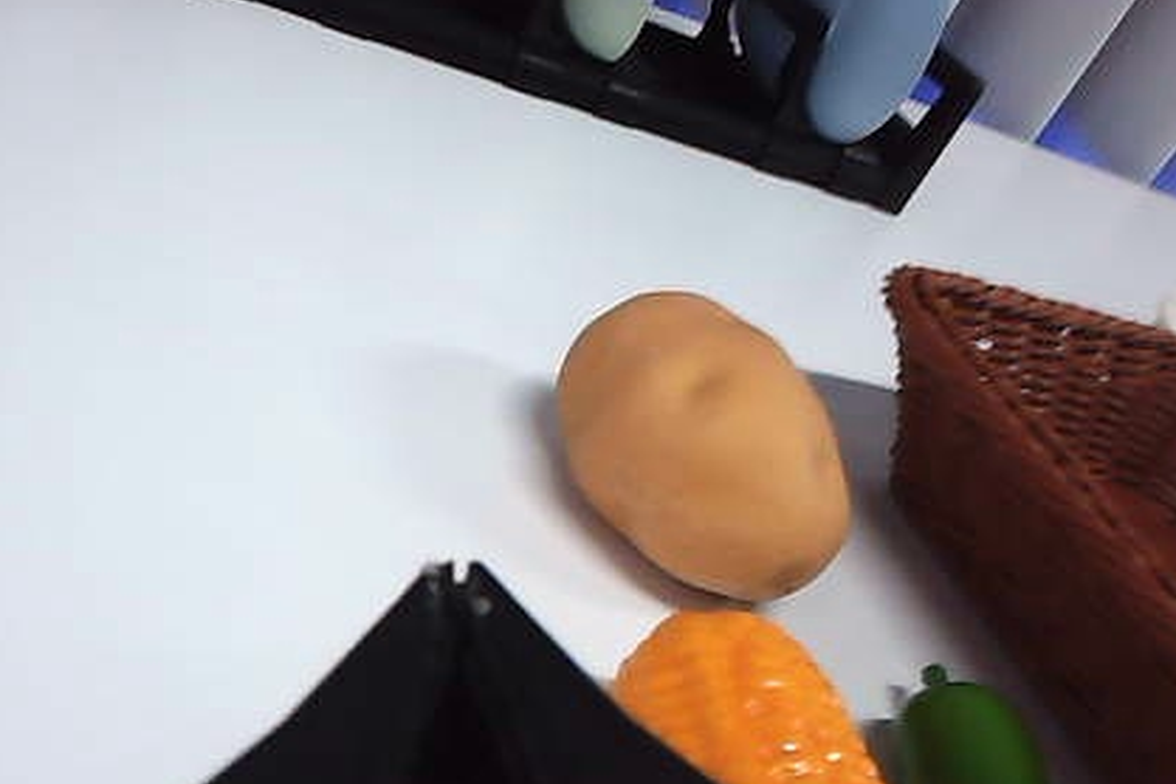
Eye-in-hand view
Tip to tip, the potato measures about 9 centimeters.
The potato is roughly 6 centimeters across.
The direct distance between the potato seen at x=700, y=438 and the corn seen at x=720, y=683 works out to 8 centimeters.
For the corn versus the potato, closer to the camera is the corn.
